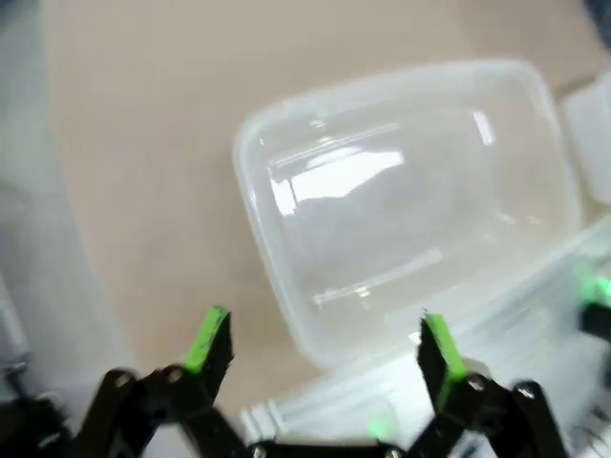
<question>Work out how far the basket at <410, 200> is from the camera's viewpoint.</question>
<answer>It's about 14.4 inches away.</answer>
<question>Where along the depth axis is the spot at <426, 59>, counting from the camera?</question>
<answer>About 14.3 inches.</answer>
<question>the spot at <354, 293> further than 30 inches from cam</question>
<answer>nope</answer>
